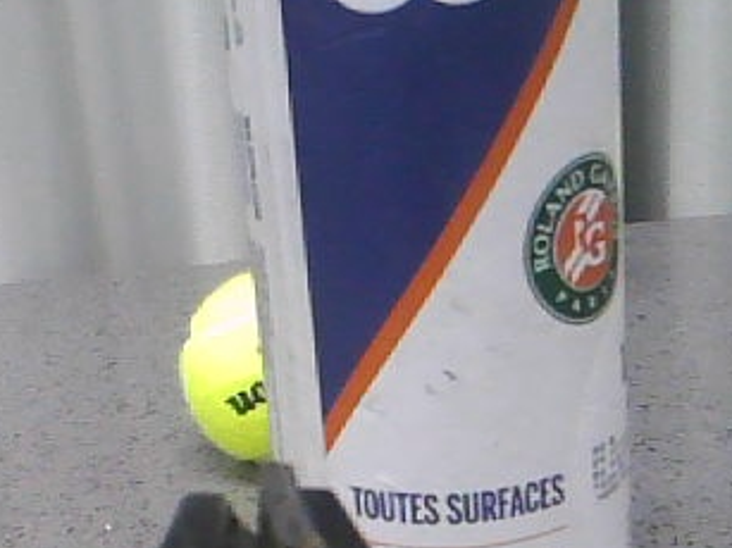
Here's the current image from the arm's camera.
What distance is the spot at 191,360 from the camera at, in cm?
37.8 cm
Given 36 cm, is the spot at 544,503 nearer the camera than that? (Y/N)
Y
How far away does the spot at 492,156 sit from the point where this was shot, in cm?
19.7 cm
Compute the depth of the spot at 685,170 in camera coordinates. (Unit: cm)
67.7 cm
